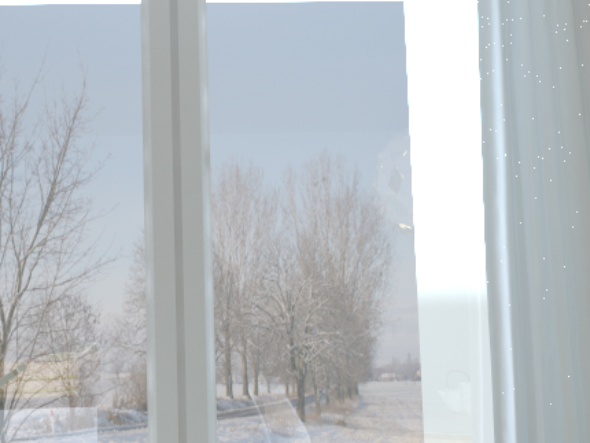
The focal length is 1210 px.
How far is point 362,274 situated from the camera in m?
3.84

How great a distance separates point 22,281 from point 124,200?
398 mm

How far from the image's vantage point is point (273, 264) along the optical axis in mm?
3809

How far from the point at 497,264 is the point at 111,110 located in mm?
1288

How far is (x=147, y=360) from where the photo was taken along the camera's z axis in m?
3.73

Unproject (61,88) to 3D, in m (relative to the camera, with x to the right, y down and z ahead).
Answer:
(-0.74, -0.42, 3.78)

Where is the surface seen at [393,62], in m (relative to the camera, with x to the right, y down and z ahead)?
(0.32, -0.51, 3.90)

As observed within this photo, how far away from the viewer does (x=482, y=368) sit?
12.6 feet

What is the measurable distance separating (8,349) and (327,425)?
1005 millimetres

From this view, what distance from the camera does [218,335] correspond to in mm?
3773

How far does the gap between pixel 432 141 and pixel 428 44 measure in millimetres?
318

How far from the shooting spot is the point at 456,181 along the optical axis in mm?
3892

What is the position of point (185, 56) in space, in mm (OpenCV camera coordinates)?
(-344, -519, 3799)

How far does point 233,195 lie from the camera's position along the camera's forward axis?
3.81 m

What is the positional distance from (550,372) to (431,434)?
1.39 ft

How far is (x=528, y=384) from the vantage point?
12.2ft

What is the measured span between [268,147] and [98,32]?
65cm

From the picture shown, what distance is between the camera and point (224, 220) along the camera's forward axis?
3.80 m
